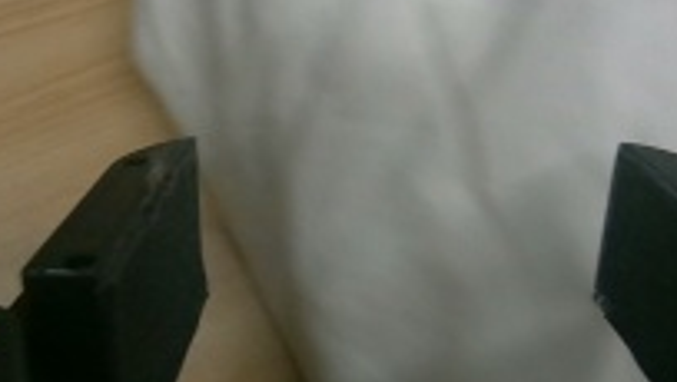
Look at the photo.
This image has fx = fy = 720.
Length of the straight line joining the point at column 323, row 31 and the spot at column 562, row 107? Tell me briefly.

It's about 5.6cm.

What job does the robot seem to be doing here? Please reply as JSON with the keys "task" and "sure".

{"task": "picking up or handling a piece of fabric", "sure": false}

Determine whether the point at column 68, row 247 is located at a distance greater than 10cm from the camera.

no

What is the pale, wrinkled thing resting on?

The pale fabric is lying on a light wood-grain surface.

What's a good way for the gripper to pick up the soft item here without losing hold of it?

Pinch a raised fold firmly between both fingers and lift slowly.

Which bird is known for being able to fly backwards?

The hummingbird

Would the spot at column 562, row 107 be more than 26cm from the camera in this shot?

no

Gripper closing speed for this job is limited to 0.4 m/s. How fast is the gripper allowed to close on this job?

It may close at up to 0.4 m/s.

